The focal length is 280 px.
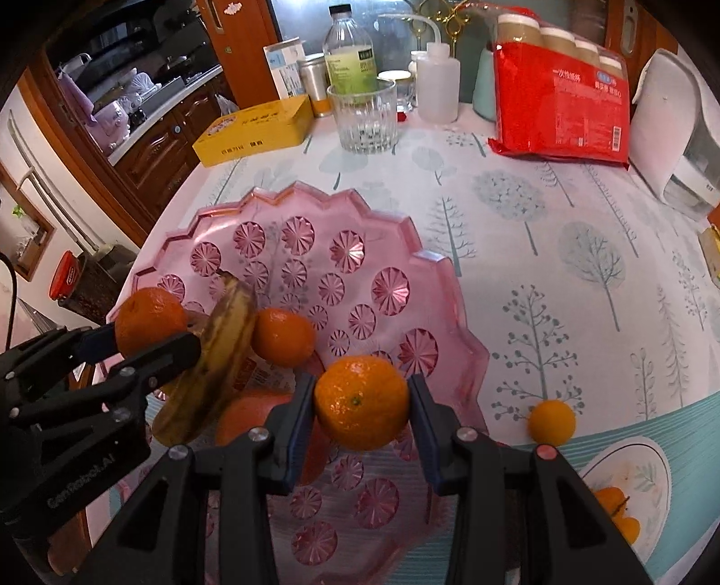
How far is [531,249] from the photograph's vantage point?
8.77 inches

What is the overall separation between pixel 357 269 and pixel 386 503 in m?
0.144

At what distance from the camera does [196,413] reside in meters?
0.121

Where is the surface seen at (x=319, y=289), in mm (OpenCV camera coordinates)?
(-30, -2, 204)

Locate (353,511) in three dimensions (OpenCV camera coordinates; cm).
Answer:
(-0.4, 11.5, 11.2)

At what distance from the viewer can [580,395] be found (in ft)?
0.506

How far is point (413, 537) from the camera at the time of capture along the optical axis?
81 millimetres

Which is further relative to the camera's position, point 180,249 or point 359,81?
point 359,81

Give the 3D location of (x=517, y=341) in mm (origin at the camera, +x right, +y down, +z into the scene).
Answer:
(121, 36, 185)

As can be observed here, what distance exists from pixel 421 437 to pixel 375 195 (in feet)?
0.805

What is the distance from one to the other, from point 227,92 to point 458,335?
6.246 feet

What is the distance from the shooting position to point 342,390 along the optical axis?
9.8 cm

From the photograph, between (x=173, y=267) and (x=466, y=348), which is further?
(x=173, y=267)

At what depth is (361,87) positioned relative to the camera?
0.324 meters

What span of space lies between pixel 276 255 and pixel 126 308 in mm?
125

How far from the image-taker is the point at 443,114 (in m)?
0.335

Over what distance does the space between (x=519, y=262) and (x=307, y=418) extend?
0.218 metres

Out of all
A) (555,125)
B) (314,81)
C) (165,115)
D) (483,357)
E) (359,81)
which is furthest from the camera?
(165,115)

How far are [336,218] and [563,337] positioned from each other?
0.202 meters

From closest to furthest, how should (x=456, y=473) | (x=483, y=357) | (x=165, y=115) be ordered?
(x=456, y=473) < (x=483, y=357) < (x=165, y=115)

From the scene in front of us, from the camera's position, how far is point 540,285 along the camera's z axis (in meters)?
0.204

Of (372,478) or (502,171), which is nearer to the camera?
(372,478)

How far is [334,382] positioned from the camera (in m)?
0.101
